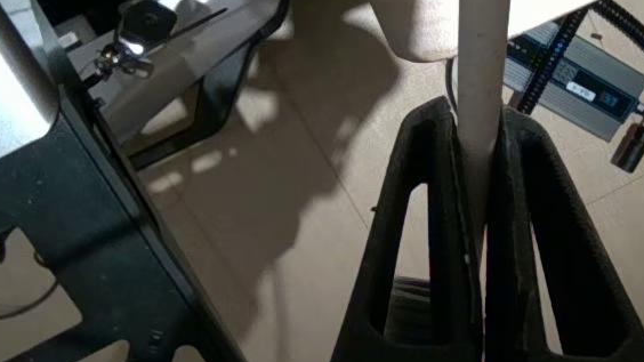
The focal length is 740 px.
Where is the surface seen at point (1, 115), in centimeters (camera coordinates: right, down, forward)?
(-12.4, -2.6, 30.3)

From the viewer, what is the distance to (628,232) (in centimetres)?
100.8

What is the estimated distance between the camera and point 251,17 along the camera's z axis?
2.179ft

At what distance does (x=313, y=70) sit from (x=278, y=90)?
50 mm

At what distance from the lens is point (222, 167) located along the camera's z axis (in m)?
0.948

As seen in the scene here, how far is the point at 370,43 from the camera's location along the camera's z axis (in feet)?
2.925

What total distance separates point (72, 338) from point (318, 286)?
2.181 feet

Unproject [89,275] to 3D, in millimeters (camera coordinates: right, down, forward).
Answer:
(-98, 40, 332)

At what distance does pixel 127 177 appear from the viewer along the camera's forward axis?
0.341 m

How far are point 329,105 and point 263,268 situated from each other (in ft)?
0.776

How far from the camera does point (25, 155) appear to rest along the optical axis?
310mm

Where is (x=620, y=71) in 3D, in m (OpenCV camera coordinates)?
(0.387, -0.144, 0.919)

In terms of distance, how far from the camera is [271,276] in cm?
99.3

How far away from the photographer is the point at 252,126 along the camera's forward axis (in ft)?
3.046

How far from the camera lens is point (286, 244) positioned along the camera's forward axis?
97.6 cm
